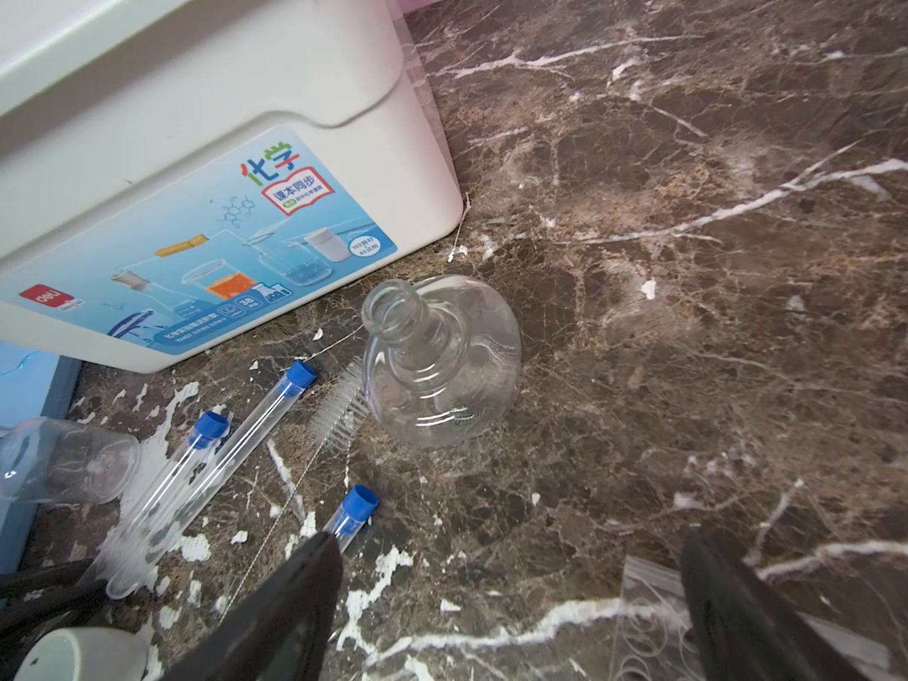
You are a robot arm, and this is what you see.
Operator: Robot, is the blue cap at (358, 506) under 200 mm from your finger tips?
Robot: yes
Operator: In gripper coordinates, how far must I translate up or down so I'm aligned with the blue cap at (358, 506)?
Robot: 81 mm down
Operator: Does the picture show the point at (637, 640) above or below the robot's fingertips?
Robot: below
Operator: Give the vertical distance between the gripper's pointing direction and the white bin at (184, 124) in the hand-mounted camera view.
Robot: 83 mm up
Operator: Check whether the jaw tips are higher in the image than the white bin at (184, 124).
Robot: no
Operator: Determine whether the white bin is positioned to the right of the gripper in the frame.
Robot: no
